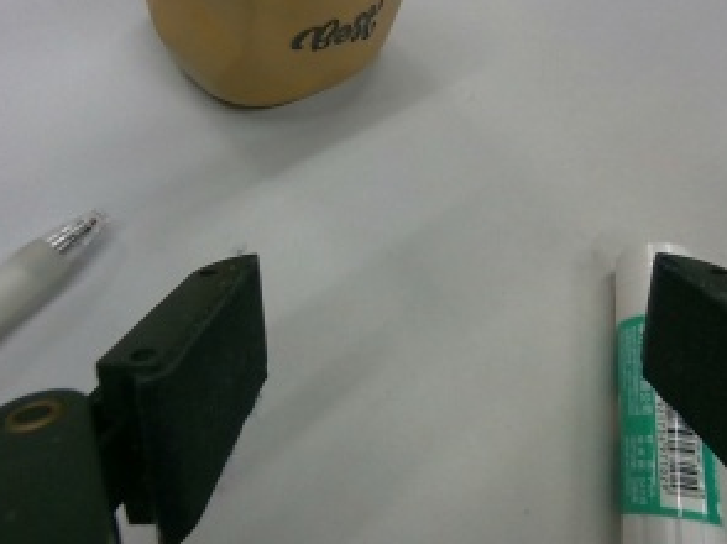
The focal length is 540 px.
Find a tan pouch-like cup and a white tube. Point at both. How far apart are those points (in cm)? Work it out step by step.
Tan pouch-like cup: pixel (273, 18), depth ≈ 15.0 cm
White tube: pixel (668, 476), depth ≈ 14.2 cm
Difference in the image plane ≈ 16.5 cm
Depth difference = 15.0 − 14.2 = 0.8 cm
Distance = √(difference in the image plane² + depth difference²) = √(16.5² + 0.8²) = 16.5 cm
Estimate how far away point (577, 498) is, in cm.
15.5
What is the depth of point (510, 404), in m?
0.162
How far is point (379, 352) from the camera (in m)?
0.159
